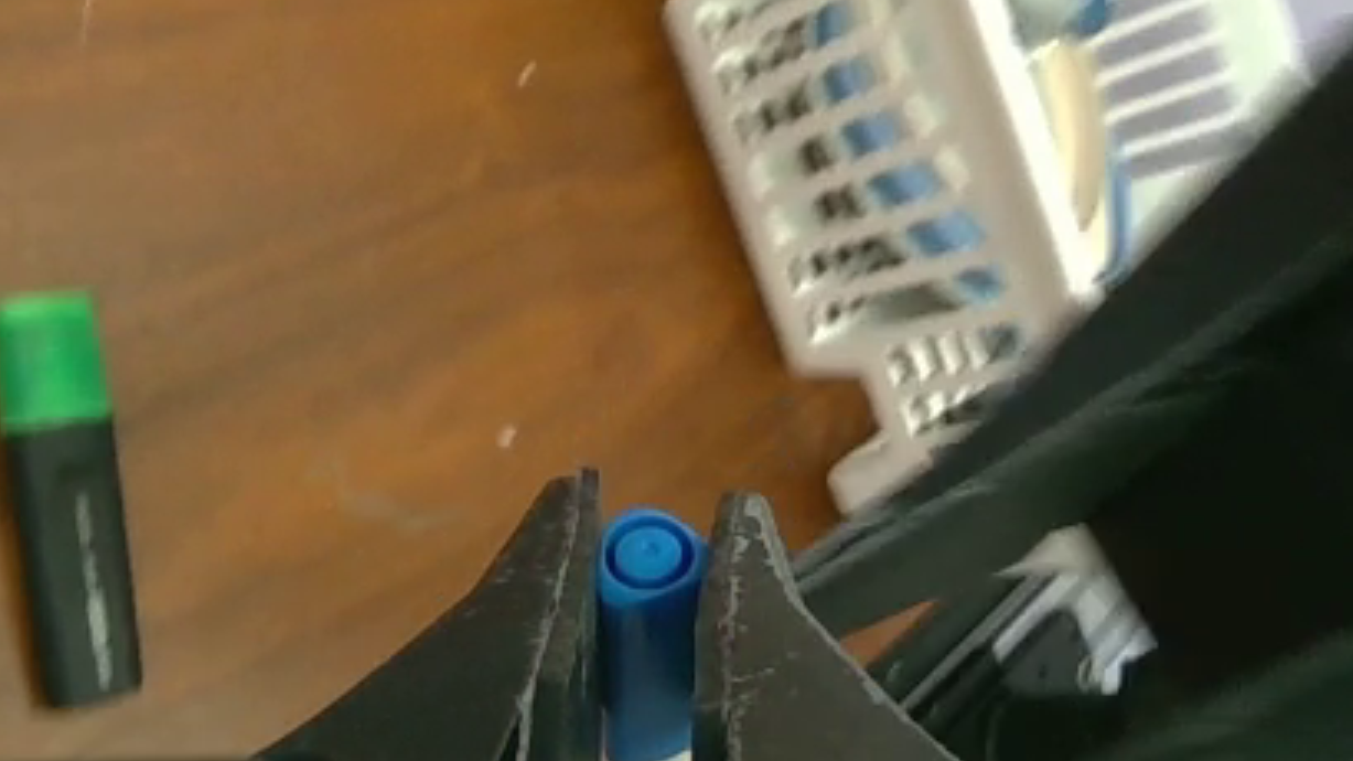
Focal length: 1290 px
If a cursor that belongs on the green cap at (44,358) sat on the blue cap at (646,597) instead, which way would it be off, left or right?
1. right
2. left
1.
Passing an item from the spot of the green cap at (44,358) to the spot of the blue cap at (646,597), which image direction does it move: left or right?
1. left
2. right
2.
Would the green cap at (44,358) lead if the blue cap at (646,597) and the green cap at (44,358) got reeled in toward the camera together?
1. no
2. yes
1.
